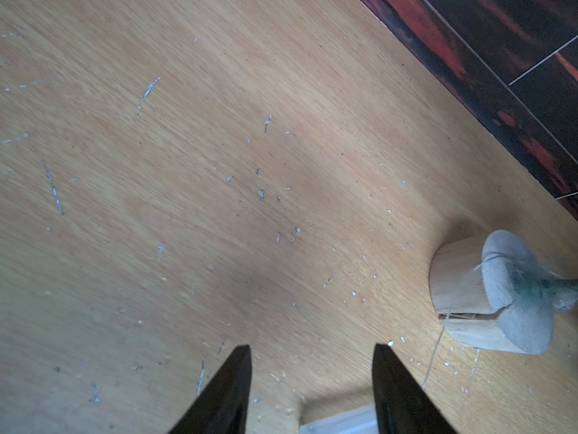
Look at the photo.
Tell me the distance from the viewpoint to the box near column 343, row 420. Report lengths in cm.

16 cm from the camera.

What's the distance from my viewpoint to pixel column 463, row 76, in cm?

Estimated at 34 cm.

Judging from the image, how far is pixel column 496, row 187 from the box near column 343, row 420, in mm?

Best guess: 336 mm.

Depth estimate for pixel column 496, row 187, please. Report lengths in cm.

Roughly 31 cm.

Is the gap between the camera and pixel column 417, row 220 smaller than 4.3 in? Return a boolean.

False

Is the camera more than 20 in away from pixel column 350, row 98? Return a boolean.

False

